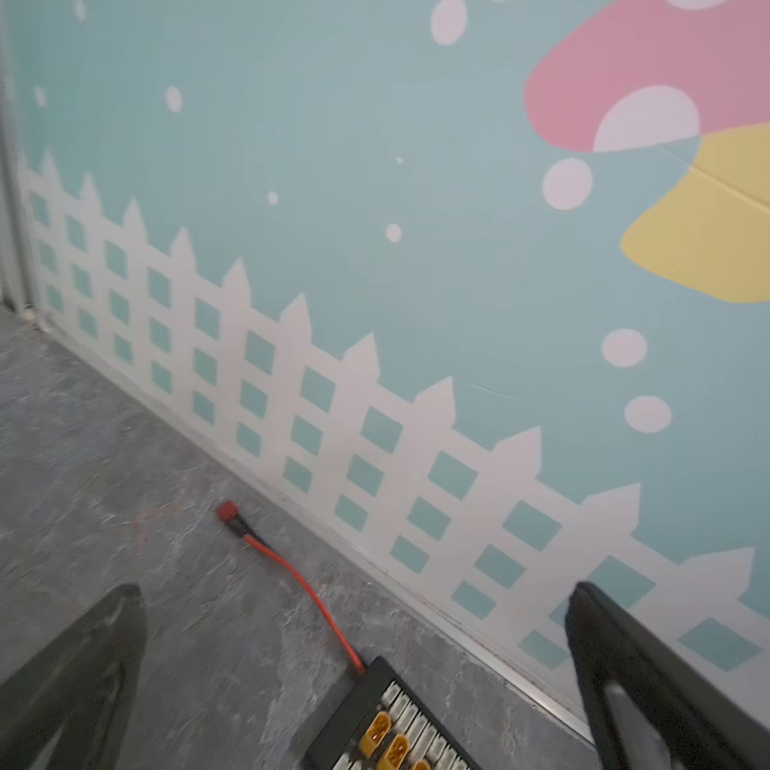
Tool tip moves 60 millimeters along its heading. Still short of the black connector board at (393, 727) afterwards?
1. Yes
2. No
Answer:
1
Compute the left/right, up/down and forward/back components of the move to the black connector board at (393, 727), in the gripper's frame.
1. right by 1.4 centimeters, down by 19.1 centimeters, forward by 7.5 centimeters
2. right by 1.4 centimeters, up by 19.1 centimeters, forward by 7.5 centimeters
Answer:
1
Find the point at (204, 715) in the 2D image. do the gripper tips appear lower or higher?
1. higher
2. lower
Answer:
1
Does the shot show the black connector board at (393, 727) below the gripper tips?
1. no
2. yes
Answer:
2
